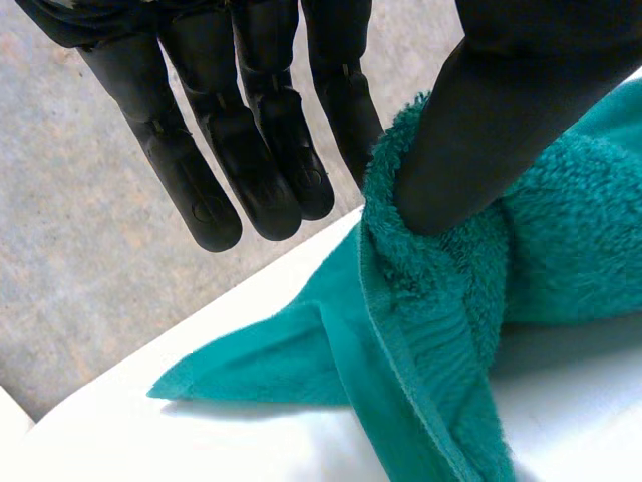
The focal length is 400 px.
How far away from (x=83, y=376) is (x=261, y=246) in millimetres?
324

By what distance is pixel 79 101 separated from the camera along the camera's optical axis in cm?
54.1

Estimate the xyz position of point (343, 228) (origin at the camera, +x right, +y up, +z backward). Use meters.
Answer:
(0.035, 0.025, -0.631)

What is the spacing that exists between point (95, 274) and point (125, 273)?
1.58 inches

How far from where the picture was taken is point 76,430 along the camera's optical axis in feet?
1.469

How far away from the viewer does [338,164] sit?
0.672m

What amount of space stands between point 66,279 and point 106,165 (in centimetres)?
17.3

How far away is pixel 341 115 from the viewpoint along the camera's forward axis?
14.9 cm

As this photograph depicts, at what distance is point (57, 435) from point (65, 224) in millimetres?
274

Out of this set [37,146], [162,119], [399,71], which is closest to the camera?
[162,119]

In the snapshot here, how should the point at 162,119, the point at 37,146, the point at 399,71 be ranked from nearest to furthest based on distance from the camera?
1. the point at 162,119
2. the point at 37,146
3. the point at 399,71

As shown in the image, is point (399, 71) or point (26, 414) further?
point (399, 71)

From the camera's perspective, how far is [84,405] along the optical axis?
1.659 ft

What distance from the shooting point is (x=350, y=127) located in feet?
0.486

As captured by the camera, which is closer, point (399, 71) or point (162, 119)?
point (162, 119)

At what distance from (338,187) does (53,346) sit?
0.495m

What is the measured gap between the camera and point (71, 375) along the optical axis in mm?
573

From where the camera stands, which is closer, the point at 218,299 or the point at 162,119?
the point at 162,119

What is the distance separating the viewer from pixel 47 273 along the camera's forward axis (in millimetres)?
550

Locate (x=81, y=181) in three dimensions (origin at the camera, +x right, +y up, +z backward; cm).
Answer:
(-33.9, 8.9, -55.2)

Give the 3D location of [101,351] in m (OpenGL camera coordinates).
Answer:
(-0.328, -0.160, -0.582)

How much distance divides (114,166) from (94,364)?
0.963 feet

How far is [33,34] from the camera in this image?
51.8 centimetres
